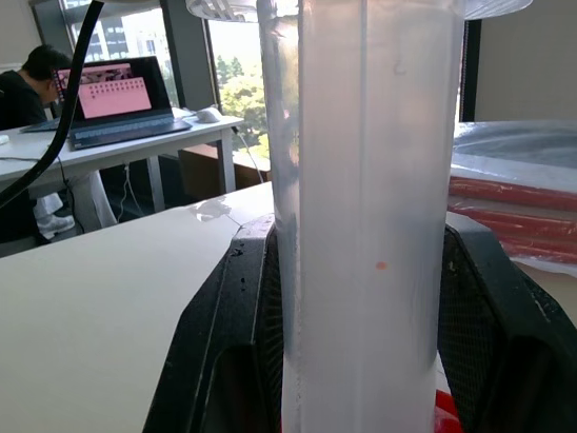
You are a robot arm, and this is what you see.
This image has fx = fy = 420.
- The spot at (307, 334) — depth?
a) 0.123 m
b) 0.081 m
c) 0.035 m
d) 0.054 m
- b
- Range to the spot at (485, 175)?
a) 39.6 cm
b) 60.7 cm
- a
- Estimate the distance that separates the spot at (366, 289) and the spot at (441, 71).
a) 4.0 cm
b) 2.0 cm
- a
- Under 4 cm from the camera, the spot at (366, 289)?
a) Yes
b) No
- b
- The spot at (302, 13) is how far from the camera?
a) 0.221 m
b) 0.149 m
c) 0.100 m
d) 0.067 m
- d
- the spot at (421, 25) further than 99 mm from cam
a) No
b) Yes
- a
